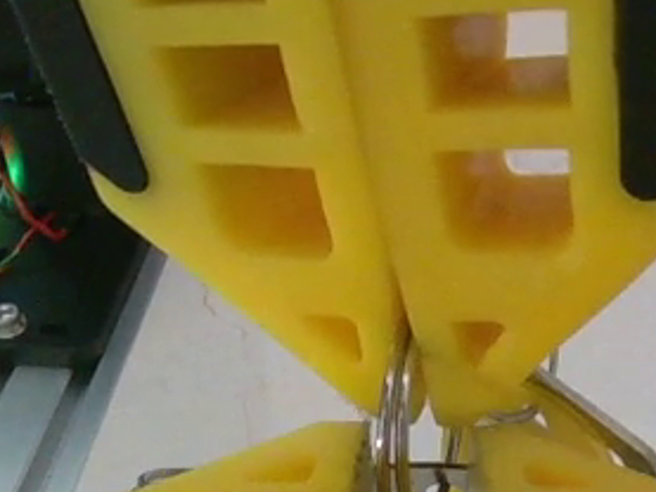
Input: Tell me how far into the scene the spot at pixel <375, 382> sits, measured from the camera.
Output: 8.9 cm
Input: Please compare the spot at pixel <557, 117> and the spot at pixel <138, 386> and say which is nearer to the camera.
Output: the spot at pixel <557, 117>
Input: Given the spot at pixel <126, 306> and the spot at pixel <415, 232>, return the one closer to the camera.
Output: the spot at pixel <415, 232>
Input: How far off is the spot at pixel <143, 242> from whoever took this picture?
Output: 39.7 cm
Input: What's the z-distance of the spot at pixel <24, 313> from the camera?
Output: 36.3 cm
Input: Say how far the spot at pixel <126, 306> is from the spot at pixel <415, 232>.
Output: 31.4 cm
Input: How much is the distance from the spot at pixel <24, 313> to the spot at pixel <143, 242>?
Output: 5.6 cm
